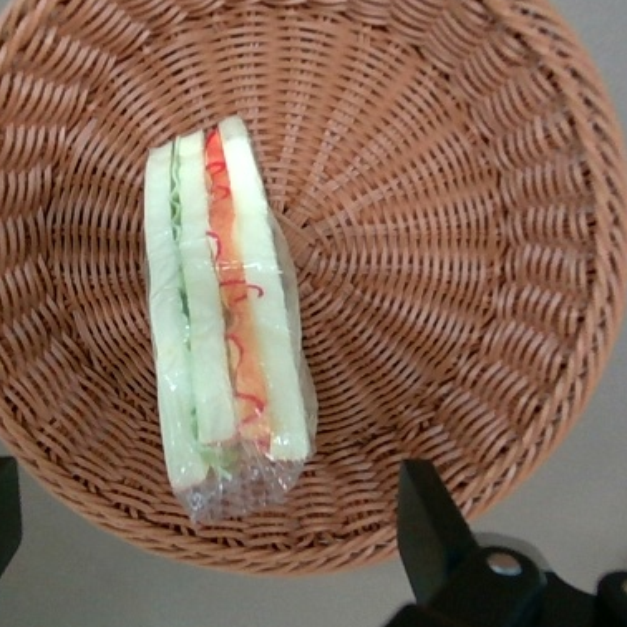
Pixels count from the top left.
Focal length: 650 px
**Do you see a wrapped sandwich anywhere? (yes/no)**
yes

